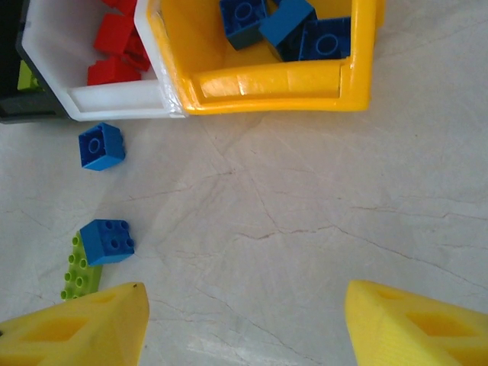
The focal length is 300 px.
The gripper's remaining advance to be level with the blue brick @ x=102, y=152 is 18 cm.
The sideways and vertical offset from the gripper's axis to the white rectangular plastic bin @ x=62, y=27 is 15 cm left and 8 cm up.
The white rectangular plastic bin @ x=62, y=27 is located 26 cm from the end effector's fingertips.
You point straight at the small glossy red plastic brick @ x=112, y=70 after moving 11 cm left and 5 cm up.
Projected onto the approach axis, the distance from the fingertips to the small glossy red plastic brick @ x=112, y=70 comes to 19 cm.
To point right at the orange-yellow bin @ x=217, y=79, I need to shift 2 cm left and 5 cm up.
